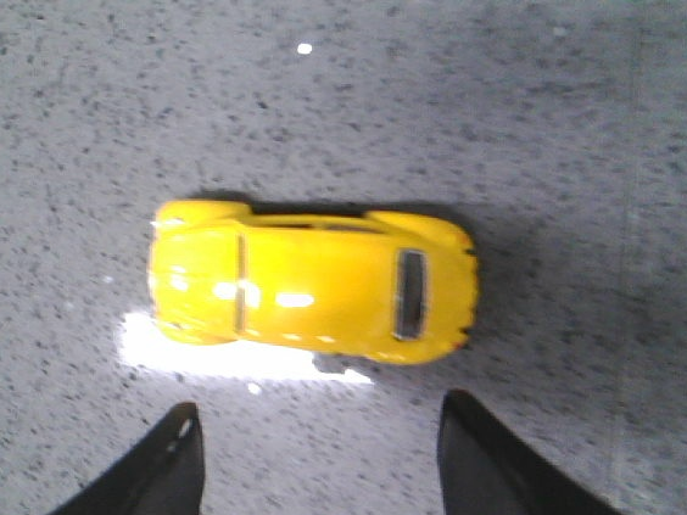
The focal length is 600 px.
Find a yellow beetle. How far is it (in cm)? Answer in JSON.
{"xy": [379, 285], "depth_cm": 17.0}
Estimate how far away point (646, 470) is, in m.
0.196
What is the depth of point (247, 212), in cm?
19.9
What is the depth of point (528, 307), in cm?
19.8
